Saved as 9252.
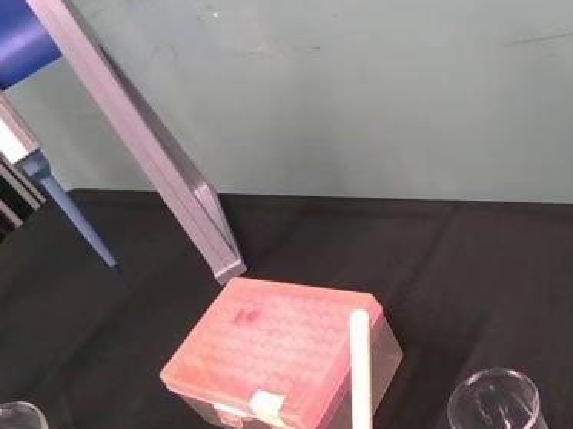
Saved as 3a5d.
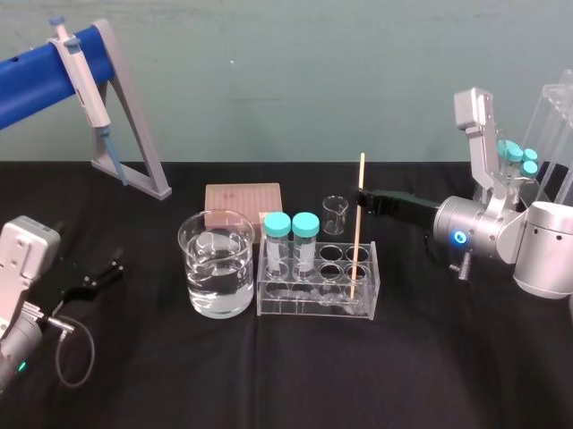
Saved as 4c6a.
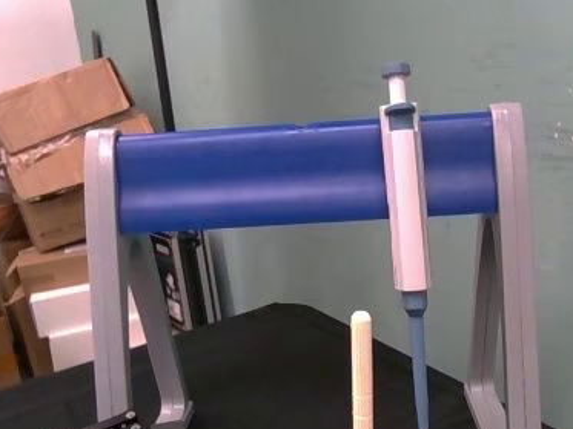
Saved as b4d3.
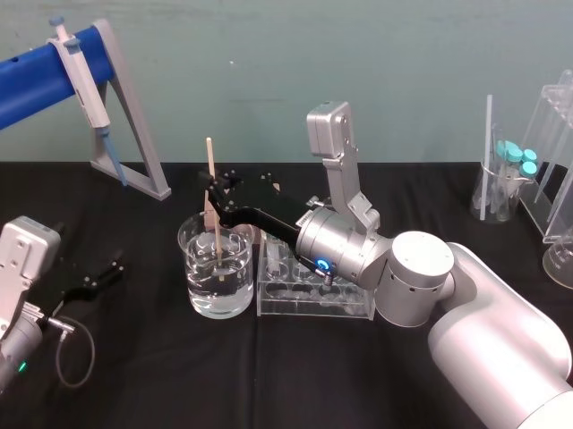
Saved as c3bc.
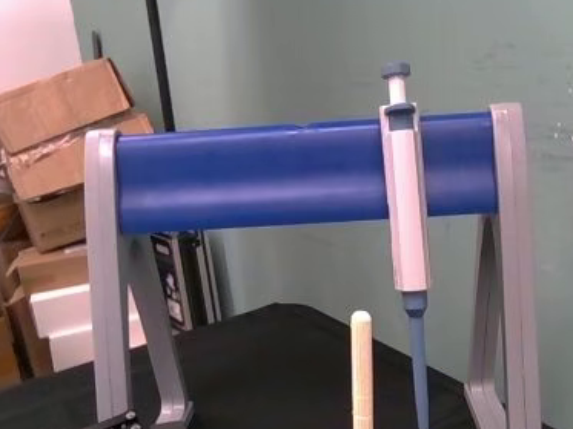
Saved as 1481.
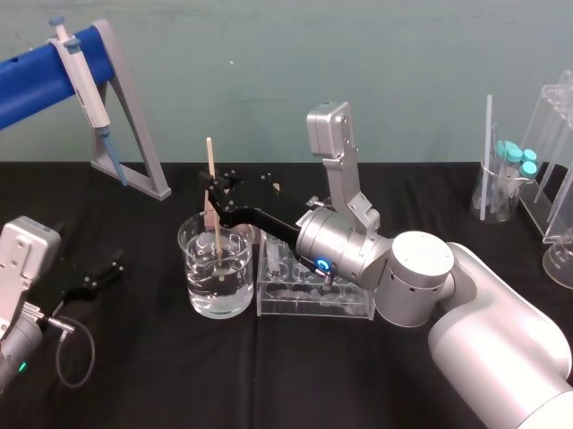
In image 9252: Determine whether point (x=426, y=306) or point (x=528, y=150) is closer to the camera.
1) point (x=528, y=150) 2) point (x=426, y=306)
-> 2) point (x=426, y=306)
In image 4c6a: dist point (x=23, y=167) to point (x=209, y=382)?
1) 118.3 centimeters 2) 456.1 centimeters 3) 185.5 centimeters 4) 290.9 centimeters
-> 1) 118.3 centimeters
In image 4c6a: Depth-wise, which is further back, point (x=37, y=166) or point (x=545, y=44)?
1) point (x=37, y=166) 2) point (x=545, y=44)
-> 1) point (x=37, y=166)
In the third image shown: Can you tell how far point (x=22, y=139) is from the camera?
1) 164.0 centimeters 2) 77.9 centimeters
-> 1) 164.0 centimeters
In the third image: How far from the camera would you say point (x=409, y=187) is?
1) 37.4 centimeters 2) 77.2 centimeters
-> 1) 37.4 centimeters
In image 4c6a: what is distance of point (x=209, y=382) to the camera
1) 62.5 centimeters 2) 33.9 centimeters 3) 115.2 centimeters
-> 1) 62.5 centimeters
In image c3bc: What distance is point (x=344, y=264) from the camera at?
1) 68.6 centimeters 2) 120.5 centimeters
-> 2) 120.5 centimeters
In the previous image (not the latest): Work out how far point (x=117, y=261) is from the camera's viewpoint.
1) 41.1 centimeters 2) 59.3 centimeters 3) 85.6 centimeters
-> 1) 41.1 centimeters
